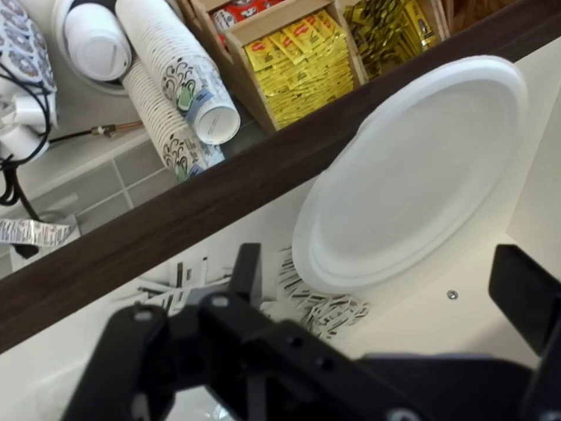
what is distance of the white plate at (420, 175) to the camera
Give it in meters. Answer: about 0.352m
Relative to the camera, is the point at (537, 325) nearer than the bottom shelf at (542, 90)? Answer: yes
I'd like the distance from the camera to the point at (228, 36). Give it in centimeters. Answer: about 60.7cm
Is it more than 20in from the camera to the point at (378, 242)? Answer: no
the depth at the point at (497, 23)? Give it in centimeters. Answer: about 34.5cm
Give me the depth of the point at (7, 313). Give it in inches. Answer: about 11.1in
